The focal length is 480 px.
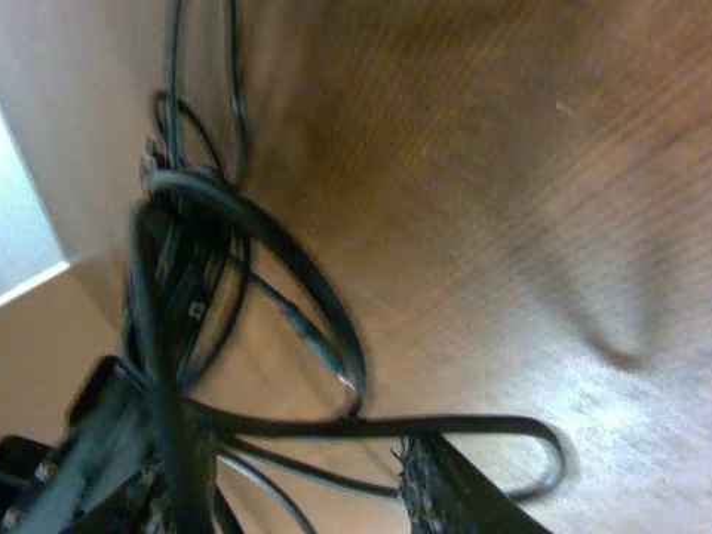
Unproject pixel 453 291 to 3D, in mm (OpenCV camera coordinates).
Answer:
(27, 7, 138)

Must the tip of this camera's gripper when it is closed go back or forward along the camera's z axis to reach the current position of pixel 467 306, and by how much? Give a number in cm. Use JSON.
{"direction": "forward", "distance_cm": 4.2}

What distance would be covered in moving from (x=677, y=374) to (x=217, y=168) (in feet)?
0.558

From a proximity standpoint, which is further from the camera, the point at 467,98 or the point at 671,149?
the point at 467,98

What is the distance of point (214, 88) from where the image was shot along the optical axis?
0.170 meters

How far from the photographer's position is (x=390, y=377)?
191 mm

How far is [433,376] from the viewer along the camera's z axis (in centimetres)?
16.8

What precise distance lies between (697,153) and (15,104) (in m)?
0.589

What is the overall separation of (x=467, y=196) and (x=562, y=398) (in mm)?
59

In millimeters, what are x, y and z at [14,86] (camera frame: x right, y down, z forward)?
(-330, -174, 433)

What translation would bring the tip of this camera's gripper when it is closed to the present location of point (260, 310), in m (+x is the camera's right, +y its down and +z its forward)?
(-0.043, -0.011, 0.158)

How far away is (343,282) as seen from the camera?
0.178 metres

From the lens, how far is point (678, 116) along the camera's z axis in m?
0.078

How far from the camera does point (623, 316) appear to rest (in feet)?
0.342

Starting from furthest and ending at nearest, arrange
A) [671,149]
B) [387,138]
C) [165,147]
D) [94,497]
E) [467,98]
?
[165,147], [94,497], [387,138], [467,98], [671,149]

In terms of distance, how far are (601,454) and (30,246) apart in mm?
885

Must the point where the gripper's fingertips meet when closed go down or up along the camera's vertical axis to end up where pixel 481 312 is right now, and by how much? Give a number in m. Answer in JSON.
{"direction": "up", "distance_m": 0.022}

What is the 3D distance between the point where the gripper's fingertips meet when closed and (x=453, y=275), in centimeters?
6.2

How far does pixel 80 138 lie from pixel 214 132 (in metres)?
0.223

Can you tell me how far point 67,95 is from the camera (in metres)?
0.312

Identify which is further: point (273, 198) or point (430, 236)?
point (273, 198)

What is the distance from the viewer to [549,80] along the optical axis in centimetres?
8.9

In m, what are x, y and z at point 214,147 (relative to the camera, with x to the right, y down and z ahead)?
(-0.059, -0.049, 0.194)

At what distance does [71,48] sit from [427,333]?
254 mm

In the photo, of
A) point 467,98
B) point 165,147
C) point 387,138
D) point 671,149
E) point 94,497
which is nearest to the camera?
point 671,149

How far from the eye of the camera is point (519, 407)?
0.144 m
